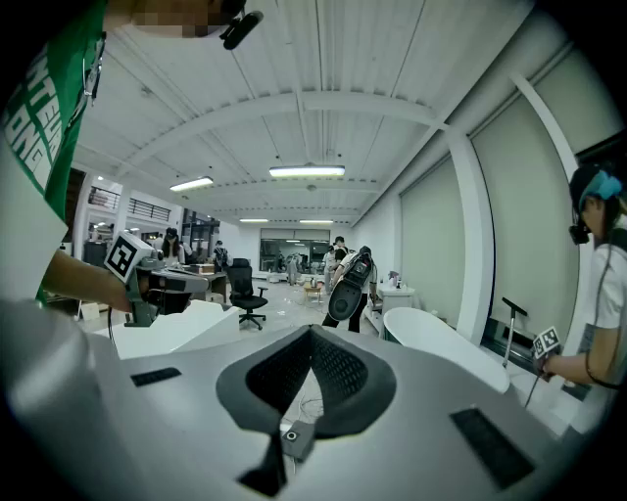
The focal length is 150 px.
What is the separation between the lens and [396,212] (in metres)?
2.712

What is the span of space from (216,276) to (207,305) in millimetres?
1644

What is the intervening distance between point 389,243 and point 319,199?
2.358m

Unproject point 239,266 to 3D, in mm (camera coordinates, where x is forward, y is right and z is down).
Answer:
(2565, -1389, 274)

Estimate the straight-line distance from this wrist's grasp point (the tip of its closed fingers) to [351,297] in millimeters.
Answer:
1646

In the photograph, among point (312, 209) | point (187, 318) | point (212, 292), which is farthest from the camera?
point (312, 209)

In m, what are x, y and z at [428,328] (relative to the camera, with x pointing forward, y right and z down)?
(1.216, 1.198, 0.802)

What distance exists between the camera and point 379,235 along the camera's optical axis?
11.342 feet

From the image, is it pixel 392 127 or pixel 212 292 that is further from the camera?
pixel 212 292

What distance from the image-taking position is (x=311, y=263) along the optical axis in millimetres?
5459

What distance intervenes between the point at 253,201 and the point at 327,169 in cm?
309.6

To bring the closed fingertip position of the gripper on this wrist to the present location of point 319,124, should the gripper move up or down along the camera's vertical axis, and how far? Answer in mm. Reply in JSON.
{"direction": "up", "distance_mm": 1694}

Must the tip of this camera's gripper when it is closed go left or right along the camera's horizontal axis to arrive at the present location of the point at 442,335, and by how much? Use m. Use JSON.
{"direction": "right", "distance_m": 1.249}

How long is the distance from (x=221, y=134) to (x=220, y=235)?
4680 mm

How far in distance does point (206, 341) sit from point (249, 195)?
3874 millimetres

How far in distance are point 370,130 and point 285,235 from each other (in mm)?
4479

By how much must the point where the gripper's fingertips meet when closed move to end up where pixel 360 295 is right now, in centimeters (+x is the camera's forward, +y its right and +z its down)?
(152.1, 53.5, 44.6)

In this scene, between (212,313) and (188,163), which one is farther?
(188,163)

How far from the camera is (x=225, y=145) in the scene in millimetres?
1800

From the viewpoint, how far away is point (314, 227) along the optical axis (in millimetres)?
5558

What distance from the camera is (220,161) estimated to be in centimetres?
220.7

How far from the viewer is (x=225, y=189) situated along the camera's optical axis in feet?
10.614

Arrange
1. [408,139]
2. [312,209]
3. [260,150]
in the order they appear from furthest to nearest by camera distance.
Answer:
[312,209] > [260,150] > [408,139]

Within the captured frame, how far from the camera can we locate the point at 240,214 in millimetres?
5150

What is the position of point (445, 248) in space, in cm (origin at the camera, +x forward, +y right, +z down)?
(153.1, 168.2, -5.0)

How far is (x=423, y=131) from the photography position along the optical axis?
1259 millimetres

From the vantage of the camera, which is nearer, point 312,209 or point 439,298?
point 439,298
